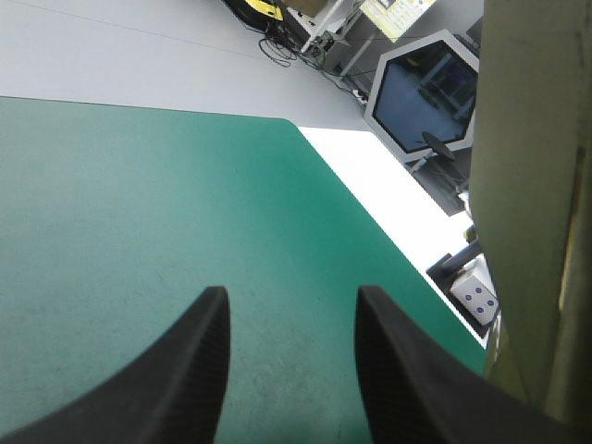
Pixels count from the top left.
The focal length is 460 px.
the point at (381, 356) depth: 9.3 cm
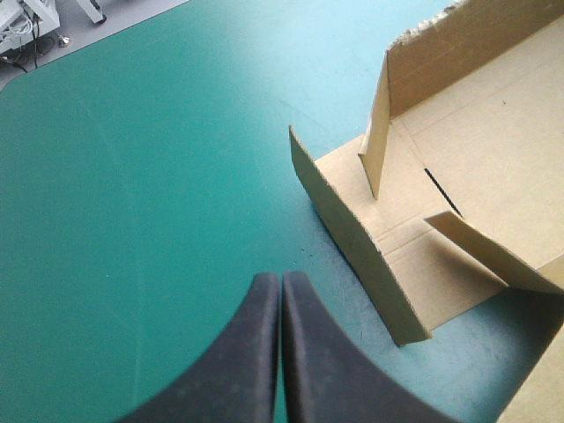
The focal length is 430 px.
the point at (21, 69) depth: 142.6 cm
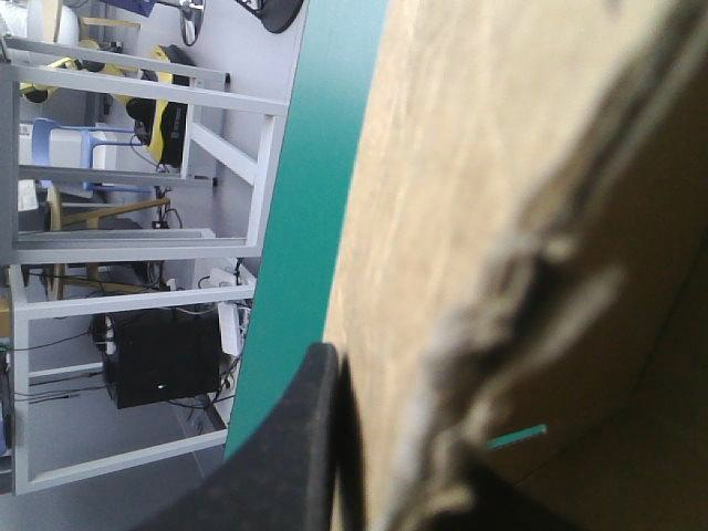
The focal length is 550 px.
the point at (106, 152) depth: 301.2 cm
